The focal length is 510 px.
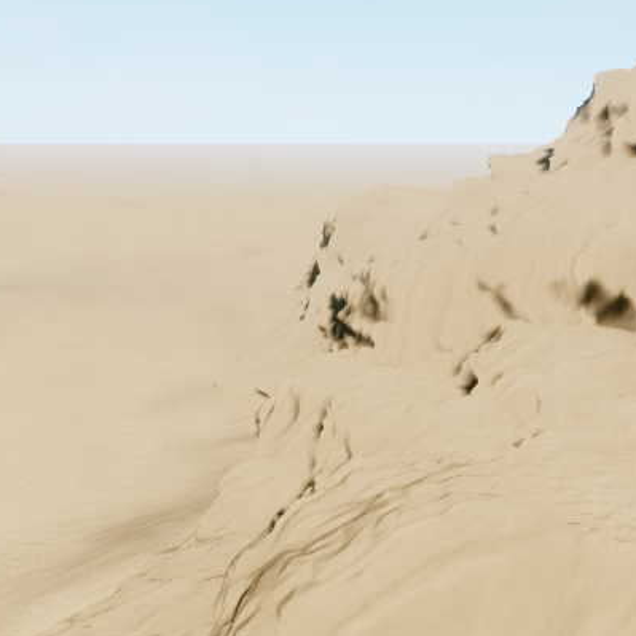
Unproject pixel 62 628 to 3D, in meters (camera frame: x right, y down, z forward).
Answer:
(-8.70, 10.60, 16.45)

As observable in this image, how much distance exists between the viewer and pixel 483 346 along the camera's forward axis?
2585 centimetres

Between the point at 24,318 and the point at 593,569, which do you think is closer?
the point at 593,569

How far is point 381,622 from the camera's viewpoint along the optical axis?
36.1 feet

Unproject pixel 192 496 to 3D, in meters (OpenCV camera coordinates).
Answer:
(-7.58, 10.70, 29.65)

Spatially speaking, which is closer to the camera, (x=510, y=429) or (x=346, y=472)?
(x=346, y=472)

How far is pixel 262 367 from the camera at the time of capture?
140 ft

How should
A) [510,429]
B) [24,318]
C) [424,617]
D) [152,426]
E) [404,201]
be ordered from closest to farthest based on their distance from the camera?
[424,617], [510,429], [152,426], [24,318], [404,201]

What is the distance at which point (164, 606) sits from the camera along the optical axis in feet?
53.2

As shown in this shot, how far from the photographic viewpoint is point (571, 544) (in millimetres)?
12368

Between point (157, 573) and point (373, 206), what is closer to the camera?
point (157, 573)

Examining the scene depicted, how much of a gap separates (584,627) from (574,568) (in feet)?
4.08

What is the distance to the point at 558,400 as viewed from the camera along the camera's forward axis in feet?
65.6

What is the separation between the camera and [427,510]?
12681 mm

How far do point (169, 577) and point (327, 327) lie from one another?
86.3 feet

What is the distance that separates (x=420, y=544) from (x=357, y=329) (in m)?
22.5

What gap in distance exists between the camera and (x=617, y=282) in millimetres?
23930

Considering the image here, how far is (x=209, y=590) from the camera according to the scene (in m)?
16.2

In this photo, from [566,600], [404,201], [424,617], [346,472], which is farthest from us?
[404,201]

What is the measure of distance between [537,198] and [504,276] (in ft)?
14.8

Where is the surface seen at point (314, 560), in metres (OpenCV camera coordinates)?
(-0.11, 6.21, 12.82)

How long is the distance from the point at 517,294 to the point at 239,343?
1311 inches

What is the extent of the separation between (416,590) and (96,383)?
34.9 meters
